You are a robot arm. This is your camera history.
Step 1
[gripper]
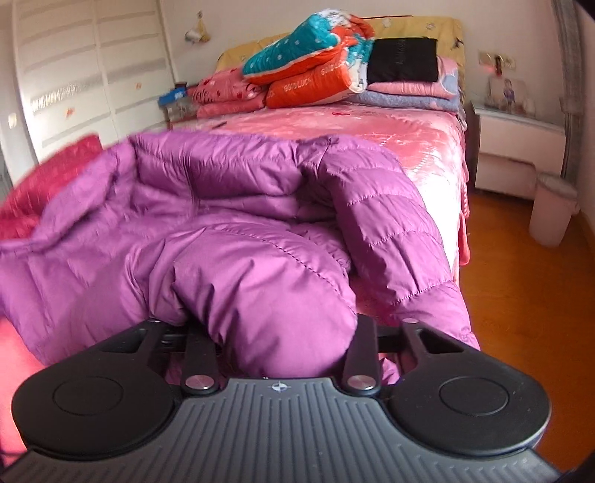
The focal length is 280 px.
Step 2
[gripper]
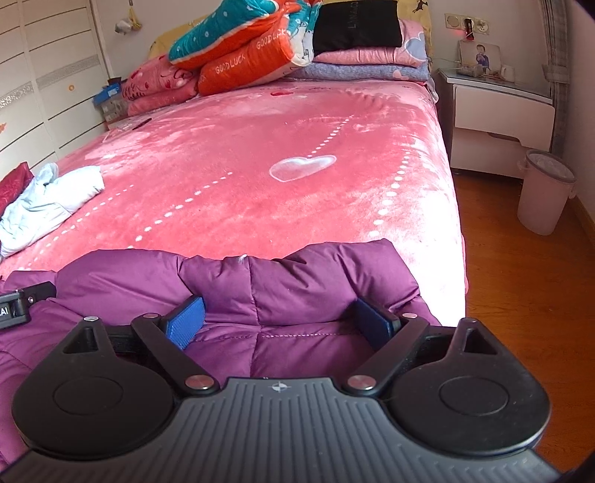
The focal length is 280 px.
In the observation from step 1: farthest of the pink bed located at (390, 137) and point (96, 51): point (96, 51)
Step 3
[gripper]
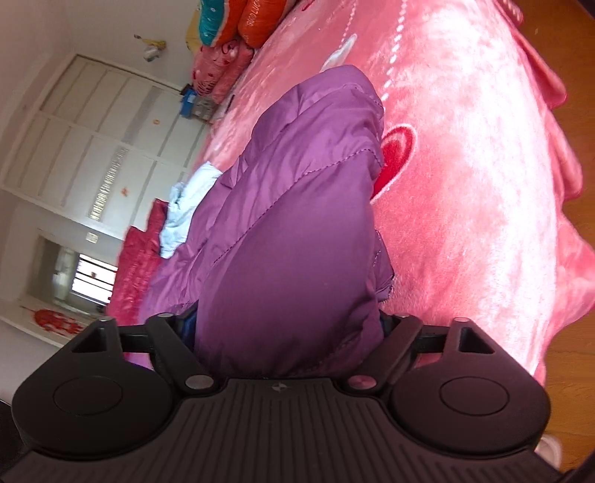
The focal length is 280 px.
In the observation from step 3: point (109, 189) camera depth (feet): 7
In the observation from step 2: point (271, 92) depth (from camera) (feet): 3
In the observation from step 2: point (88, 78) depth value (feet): 6
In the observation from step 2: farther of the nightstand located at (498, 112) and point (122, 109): point (122, 109)
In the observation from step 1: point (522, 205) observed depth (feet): 4
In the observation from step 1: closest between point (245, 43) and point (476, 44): point (476, 44)
